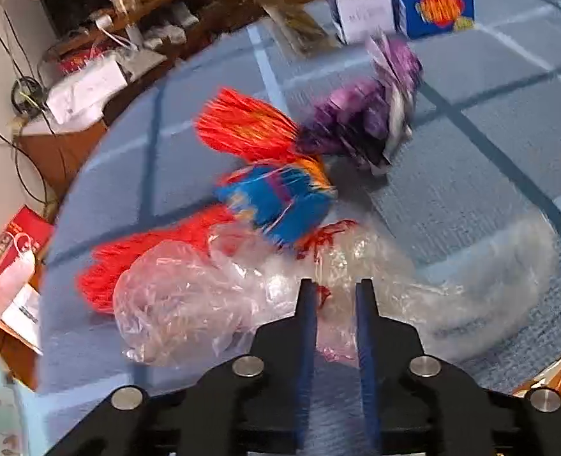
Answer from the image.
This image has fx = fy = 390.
Input: When you look at this photo, can you tell me which of the two, the surface at (149, 324) or the surface at (163, 136), is positioned farther away from the camera that took it?
Output: surface at (163, 136)
Input: I need to know: is the surface at (72, 384) nearer the camera than the surface at (348, 349) is?
Output: no
Input: The surface at (359, 136) or the surface at (404, 94), farther from camera?
Output: surface at (404, 94)
Input: Estimate how far from the lens the surface at (90, 108) is. I need it in inches. Roughly is fine. Digits only.
Output: 39
